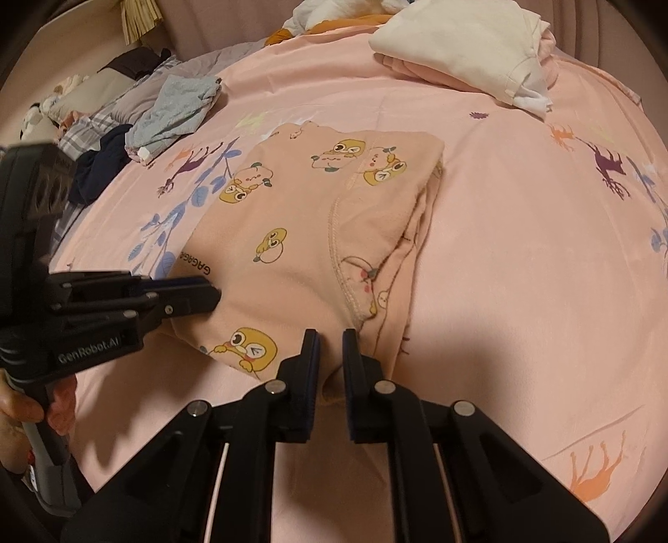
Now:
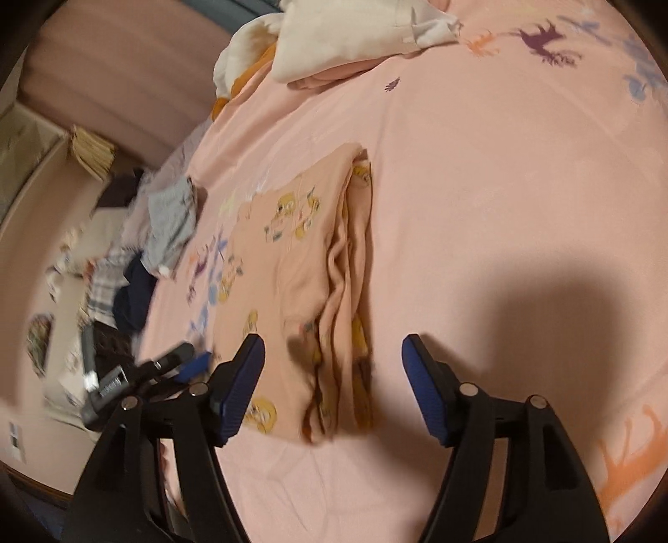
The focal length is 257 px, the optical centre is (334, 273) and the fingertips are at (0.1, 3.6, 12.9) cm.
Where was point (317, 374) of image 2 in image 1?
[362, 327]
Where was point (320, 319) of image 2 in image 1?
[381, 270]
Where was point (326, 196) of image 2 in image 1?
[420, 162]
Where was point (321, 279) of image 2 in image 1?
[396, 230]
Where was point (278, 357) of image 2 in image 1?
[309, 291]
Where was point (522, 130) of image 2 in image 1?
[573, 219]
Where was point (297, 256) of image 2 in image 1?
[366, 197]
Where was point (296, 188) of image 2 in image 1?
[370, 139]
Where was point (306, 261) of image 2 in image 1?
[386, 207]
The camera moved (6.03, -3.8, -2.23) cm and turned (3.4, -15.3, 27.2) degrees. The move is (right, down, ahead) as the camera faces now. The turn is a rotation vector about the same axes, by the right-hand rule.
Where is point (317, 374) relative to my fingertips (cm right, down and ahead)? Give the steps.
Same point in image 1: (362, 327)
Lens distortion: small
With the camera's turn undone = (362, 327) rotated by (-3.4, 15.3, -27.2) degrees = (462, 310)
Parallax in x = 462 - 317 = 145 px
Pixels from centre = 462 - 334 = 128 px
Depth = (focal length · move right - pixels from centre · move ahead) / parallax = (257 · 6.03 - 128 · (-2.23)) / 145 = (1549.71 - (-285.44)) / 145 = 1835.15 / 145 = 12.7 cm
Right of the camera ≈ -0.9 cm
Down from the camera ≈ 5.3 cm
Offset = (right, down, depth) - fingertips = (-0.9, 5.3, 12.7) - (0.1, 3.6, 12.9) = (-1.0, 1.7, -0.2) cm
Between the fingers? maybe
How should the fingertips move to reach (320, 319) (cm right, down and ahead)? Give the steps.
Same point in image 1: (381, 270)
Lens distortion: small
With the camera's turn undone = (381, 270) rotated by (-3.4, 15.3, -27.2) degrees = (451, 245)
Parallax in x = 451 - 320 = 131 px
Pixels from centre = 451 - 334 = 117 px
Depth = (focal length · move right - pixels from centre · move ahead) / parallax = (257 · 6.03 - 117 · (-2.23)) / 131 = (1549.71 - (-260.91)) / 131 = 1810.62 / 131 = 13.8 cm
Right of the camera = (x - centre x) · depth / focal length = (320 - 334) · 13.8 / 257 = -0.8 cm
Down from the camera = (y - centre y) · depth / focal length = (319 - 273) · 13.8 / 257 = 2.5 cm
Offset = (right, down, depth) - fingertips = (-0.8, 2.5, 13.8) - (0.1, 3.6, 12.9) = (-0.9, -1.1, 0.9) cm
Between the fingers? maybe
